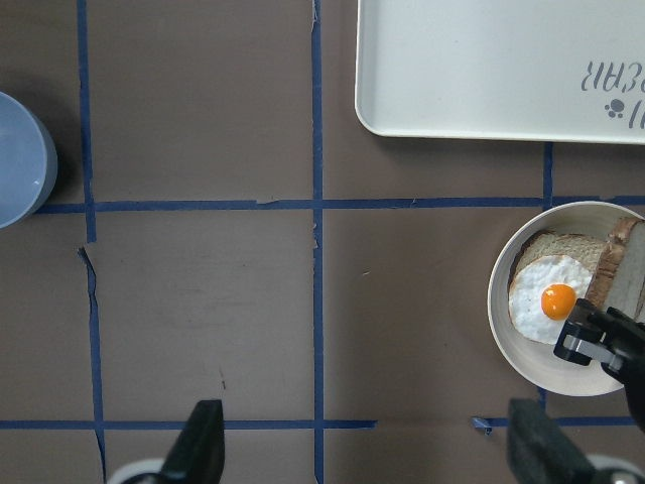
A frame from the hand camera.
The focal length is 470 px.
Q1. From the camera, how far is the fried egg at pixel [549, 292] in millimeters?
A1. 469

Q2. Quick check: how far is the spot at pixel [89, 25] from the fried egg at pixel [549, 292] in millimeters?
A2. 546

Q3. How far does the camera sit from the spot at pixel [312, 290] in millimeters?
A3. 503

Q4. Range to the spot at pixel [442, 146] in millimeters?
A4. 491

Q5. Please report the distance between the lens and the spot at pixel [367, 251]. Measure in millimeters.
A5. 500

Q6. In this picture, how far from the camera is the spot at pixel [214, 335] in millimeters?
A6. 508

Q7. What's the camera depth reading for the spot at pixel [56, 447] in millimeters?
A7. 518

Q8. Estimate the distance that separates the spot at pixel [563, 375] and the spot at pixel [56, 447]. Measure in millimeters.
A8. 559

